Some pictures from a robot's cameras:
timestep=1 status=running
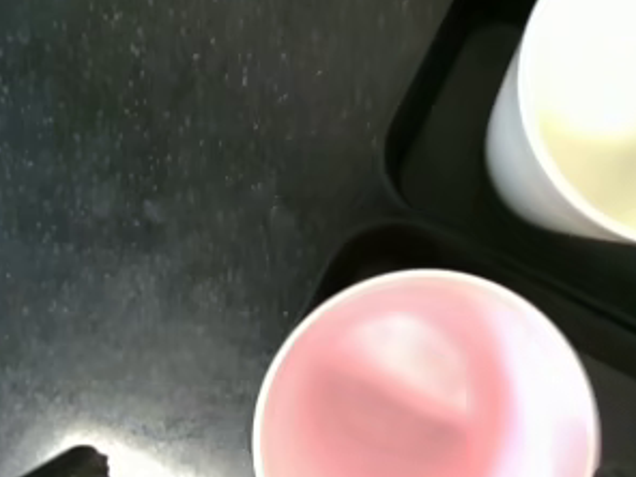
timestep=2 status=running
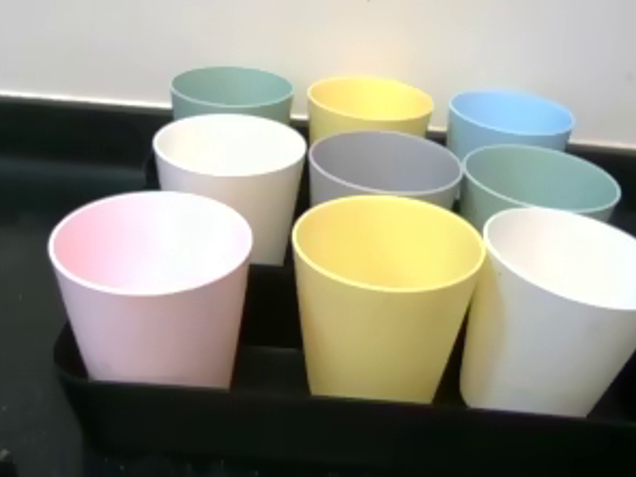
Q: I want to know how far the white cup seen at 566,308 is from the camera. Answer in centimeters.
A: 25.1 centimeters
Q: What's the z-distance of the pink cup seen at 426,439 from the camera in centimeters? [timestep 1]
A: 17.6 centimeters
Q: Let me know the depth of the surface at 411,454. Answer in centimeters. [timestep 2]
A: 28.1 centimeters
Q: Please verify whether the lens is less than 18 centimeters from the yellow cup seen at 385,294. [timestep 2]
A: No
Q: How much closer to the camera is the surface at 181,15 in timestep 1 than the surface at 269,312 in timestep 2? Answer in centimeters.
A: 9.1 centimeters
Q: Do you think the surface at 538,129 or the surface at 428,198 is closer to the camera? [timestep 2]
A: The surface at 428,198
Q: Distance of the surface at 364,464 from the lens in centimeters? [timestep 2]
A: 28.7 centimeters
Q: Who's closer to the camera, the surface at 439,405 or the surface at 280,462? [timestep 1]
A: The surface at 280,462
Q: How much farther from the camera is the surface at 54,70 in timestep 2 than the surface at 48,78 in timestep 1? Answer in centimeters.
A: 27.2 centimeters
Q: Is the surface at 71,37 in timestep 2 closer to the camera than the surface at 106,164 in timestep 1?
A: No
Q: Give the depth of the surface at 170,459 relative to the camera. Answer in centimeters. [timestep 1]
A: 23.5 centimeters
